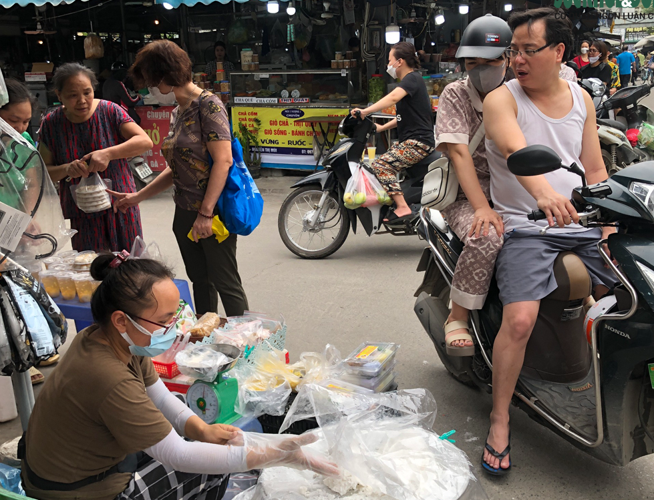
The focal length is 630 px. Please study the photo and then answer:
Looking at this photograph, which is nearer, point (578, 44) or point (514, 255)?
point (514, 255)

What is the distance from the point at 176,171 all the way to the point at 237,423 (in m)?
1.49

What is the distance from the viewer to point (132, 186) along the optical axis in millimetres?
3828

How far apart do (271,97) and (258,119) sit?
1.29ft

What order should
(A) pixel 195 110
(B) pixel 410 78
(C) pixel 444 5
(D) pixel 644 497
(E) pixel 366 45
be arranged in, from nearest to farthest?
(D) pixel 644 497, (A) pixel 195 110, (B) pixel 410 78, (E) pixel 366 45, (C) pixel 444 5

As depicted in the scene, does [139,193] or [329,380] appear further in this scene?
[139,193]

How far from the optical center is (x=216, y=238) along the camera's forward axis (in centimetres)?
341

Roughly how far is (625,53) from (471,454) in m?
15.8

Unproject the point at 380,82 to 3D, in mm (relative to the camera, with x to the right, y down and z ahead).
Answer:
(757, -2372, 8893)

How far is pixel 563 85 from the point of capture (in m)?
2.71

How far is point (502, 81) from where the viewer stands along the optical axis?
299cm

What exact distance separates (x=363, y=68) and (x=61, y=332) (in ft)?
25.0

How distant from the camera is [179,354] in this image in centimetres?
269

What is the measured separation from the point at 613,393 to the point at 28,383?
234cm

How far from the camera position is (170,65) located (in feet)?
10.3

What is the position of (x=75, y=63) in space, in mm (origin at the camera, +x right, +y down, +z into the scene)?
(-1403, -1038, 3519)

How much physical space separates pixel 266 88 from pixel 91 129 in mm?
6494

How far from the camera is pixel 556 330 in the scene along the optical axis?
267 centimetres

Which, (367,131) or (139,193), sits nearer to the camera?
(139,193)

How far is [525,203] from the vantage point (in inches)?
106

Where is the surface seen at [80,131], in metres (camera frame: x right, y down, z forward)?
(-1.40, -0.67, 3.58)

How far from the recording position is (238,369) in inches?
106

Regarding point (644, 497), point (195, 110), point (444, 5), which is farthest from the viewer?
point (444, 5)
